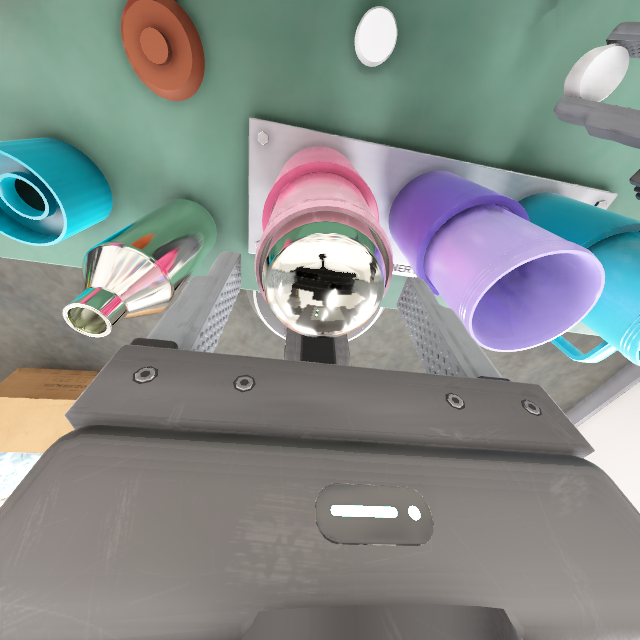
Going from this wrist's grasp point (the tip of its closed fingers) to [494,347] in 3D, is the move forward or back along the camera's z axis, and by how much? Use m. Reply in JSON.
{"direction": "forward", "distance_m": 0.041}

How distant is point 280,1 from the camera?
0.226 m

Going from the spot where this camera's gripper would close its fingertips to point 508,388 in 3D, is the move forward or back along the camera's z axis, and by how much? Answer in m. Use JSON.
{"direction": "back", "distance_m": 0.079}

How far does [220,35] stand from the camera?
23.7 cm

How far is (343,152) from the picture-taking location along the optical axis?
28.3 centimetres

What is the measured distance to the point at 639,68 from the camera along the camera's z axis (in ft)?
0.841

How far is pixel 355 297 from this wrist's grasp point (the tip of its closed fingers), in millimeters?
27

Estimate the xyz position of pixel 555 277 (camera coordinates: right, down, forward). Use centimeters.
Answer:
(17.1, -3.1, 19.3)

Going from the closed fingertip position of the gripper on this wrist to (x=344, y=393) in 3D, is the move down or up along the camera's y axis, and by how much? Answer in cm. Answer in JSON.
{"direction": "down", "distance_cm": 3.9}

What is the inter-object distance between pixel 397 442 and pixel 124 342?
1718mm

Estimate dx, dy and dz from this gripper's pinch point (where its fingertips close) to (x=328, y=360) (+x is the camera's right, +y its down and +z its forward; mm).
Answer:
(24, 146, 665)

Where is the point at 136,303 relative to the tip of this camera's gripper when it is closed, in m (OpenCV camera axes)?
(-0.142, 0.010, 0.051)

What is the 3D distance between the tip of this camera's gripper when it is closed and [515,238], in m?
0.122

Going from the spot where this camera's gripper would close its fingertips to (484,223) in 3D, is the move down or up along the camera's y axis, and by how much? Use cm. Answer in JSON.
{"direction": "up", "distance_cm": 4.7}

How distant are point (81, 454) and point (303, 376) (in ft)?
0.134

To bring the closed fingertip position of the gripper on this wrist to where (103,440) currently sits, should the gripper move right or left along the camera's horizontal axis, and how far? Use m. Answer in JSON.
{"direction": "left", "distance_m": 0.039}

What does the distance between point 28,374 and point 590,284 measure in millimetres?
2241

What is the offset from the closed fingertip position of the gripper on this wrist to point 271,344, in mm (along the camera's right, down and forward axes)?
(-265, 155, 1291)

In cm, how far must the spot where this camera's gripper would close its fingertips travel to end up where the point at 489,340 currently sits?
13.6

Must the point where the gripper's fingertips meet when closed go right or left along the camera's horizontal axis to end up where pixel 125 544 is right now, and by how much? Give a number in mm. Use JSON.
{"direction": "left", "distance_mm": 28}
